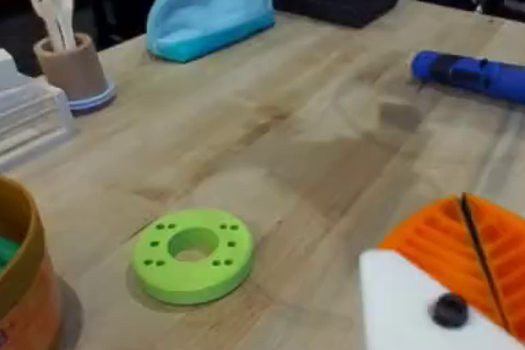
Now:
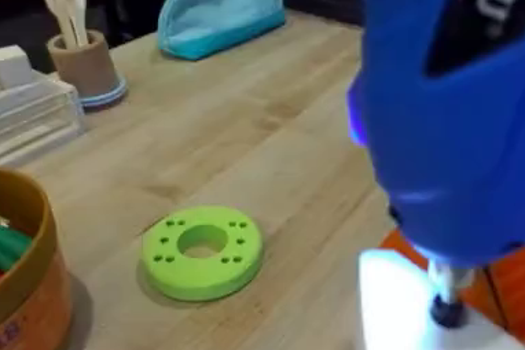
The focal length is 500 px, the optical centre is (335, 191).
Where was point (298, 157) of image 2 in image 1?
[289, 158]
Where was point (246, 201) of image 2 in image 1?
[237, 203]
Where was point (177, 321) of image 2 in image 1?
[169, 325]
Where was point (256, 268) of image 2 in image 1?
[247, 270]
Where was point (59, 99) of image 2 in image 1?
[47, 102]
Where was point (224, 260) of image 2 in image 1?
[215, 262]
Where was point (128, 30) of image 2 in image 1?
[117, 33]
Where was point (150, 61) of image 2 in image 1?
[139, 63]
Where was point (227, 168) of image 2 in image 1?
[217, 170]
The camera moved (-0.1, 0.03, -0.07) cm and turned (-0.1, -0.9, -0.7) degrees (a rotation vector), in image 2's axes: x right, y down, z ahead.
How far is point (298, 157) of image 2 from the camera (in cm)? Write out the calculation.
Same point in image 1: (289, 158)
Lens distortion: small
With the camera's turn undone = (289, 158) rotated by (0.1, 0.9, 0.7) degrees = (297, 157)
Parallax in x = 297 - 298 = -1 px, too small to triangulate
Depth by eye ≈ 50.8 cm
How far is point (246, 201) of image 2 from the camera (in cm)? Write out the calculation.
Same point in image 1: (237, 203)
Lens distortion: small
With the camera's turn undone = (237, 203) rotated by (0.1, 0.9, 0.7) degrees = (245, 201)
Parallax in x = 245 - 246 = -1 px, too small to triangulate
Depth by eye ≈ 45.1 cm
